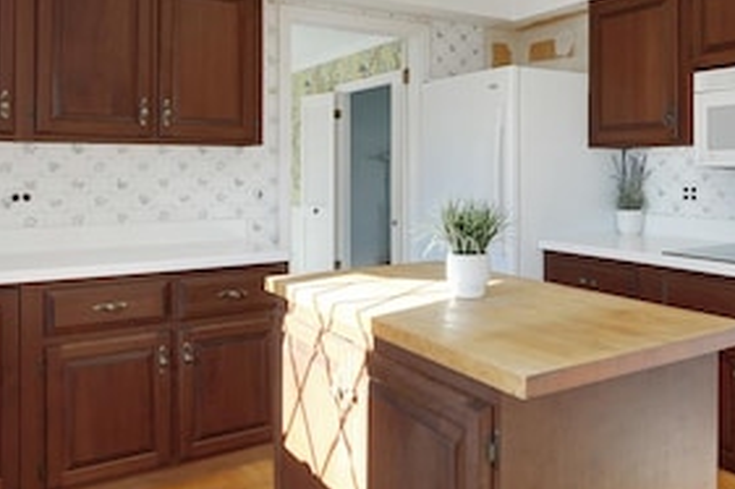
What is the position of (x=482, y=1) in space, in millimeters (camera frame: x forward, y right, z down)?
(3962, 679, -1412)

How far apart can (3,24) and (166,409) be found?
5.16ft

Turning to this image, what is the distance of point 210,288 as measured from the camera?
2.98 metres

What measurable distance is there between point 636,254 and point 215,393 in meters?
1.79

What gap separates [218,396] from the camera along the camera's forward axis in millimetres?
3052

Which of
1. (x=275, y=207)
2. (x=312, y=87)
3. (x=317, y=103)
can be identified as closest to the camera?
(x=275, y=207)

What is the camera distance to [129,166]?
11.0 feet

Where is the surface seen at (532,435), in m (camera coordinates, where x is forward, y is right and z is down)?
(1.28, 0.30, 0.34)

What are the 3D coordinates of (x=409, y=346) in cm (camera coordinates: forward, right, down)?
(144, 9, 20)

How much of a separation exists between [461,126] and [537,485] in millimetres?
2608

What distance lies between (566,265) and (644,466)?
1.91 meters

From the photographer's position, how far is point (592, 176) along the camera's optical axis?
3561mm

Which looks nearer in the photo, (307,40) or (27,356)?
(27,356)

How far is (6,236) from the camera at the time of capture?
3177mm

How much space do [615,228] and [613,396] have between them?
2.50 meters

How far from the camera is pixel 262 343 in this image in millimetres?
3085

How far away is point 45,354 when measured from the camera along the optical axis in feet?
9.05

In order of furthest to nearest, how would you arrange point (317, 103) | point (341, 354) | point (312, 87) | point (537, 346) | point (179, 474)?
point (312, 87) > point (317, 103) > point (179, 474) > point (341, 354) > point (537, 346)

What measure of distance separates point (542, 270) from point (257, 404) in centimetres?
140

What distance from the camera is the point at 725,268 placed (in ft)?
8.16

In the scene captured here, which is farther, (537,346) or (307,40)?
(307,40)

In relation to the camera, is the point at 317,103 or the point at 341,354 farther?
the point at 317,103

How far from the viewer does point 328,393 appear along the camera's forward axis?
1.87 metres
